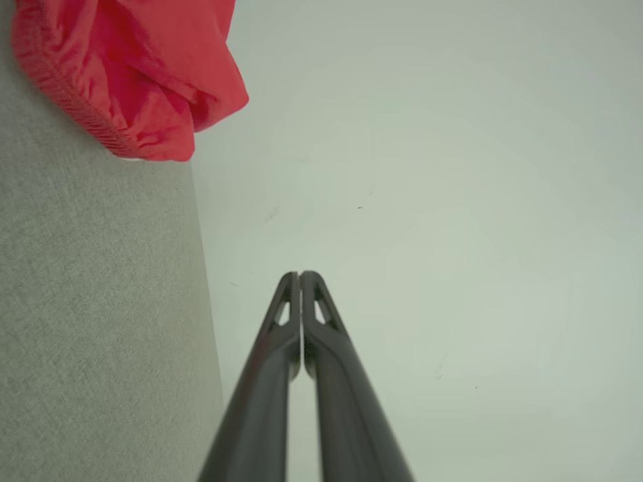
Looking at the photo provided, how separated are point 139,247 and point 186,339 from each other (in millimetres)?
112

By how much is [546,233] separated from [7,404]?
2.163 feet

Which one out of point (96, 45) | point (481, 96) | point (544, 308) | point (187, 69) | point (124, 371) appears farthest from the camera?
point (544, 308)

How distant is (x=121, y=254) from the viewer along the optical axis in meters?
0.19

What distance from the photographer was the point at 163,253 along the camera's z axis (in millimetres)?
239

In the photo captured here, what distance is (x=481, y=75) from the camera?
1.582 ft

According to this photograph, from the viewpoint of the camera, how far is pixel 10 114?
0.375 feet

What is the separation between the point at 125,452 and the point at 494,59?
23.73 inches

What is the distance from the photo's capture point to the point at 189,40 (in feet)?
0.49

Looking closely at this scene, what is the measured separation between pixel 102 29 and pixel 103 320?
0.15 meters

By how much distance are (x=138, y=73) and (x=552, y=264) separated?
64.6 centimetres

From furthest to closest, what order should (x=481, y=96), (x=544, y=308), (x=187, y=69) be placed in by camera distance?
(x=544, y=308) > (x=481, y=96) > (x=187, y=69)

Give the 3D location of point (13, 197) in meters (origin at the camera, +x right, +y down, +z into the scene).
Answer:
(-0.124, -0.018, 0.119)

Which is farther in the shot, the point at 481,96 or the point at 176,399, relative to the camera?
the point at 481,96

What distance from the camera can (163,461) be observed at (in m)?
0.24

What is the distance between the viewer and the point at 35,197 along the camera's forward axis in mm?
129

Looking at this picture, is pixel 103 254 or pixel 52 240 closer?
pixel 52 240

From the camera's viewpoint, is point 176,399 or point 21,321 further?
point 176,399

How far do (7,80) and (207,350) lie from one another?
11.78 inches

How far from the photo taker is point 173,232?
0.25m

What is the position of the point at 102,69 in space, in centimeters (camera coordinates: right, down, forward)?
(-9.1, -7.2, 12.5)

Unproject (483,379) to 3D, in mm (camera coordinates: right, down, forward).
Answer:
(314, 271, 675)

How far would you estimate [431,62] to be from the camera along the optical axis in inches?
18.77
